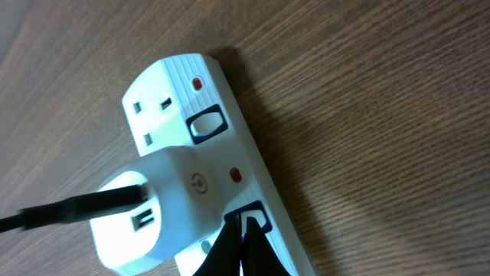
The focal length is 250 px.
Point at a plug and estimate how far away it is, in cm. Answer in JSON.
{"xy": [142, 234], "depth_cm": 9.9}
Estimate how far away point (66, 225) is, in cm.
24.1
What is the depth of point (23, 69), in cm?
29.1
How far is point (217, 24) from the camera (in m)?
0.153
